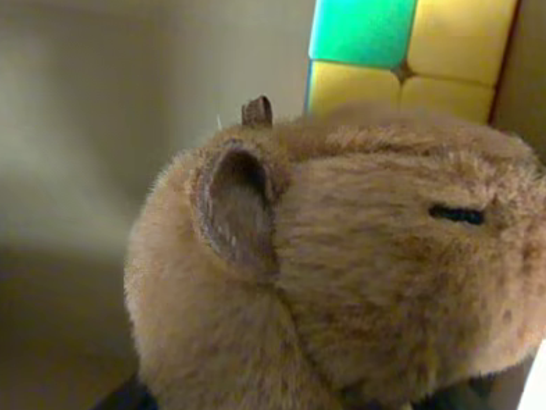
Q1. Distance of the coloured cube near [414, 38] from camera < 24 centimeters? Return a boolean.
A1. True

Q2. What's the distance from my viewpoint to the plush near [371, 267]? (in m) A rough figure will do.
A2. 0.07 meters, roughly.

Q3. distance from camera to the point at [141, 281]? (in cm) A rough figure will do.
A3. I'd say 7 centimeters.

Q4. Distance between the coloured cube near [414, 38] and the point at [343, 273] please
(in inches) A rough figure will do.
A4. My estimate is 3 inches.

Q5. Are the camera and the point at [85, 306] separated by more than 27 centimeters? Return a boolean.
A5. False

